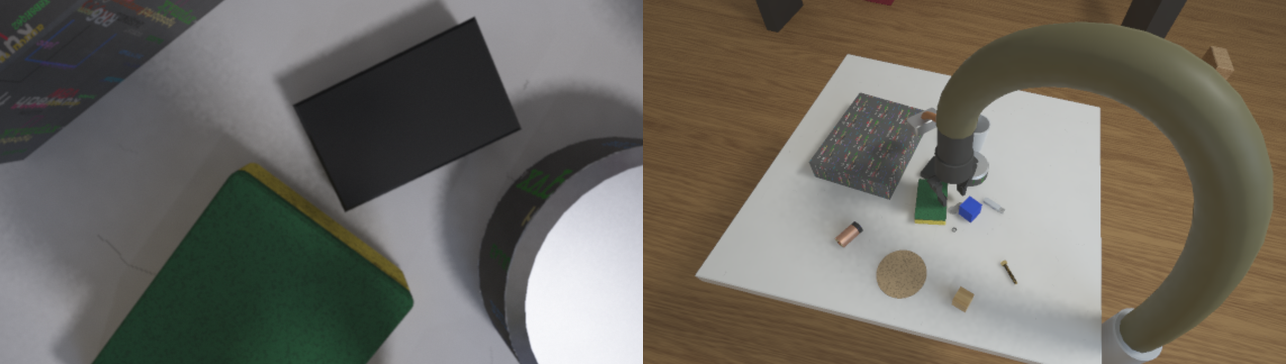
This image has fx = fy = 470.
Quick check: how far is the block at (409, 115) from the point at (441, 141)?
Approx. 12 mm

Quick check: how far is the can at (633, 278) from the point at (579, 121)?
Approx. 54 mm

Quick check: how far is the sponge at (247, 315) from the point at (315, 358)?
Approx. 24 mm

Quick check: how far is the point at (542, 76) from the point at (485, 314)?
Approx. 83 mm

